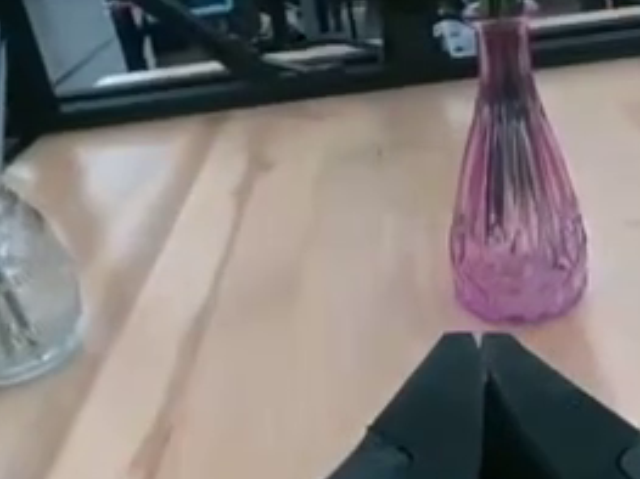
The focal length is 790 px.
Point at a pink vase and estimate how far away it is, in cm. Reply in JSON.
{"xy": [519, 237], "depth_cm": 37.2}
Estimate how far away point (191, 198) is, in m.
0.563
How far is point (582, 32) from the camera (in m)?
0.756
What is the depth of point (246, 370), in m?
0.372
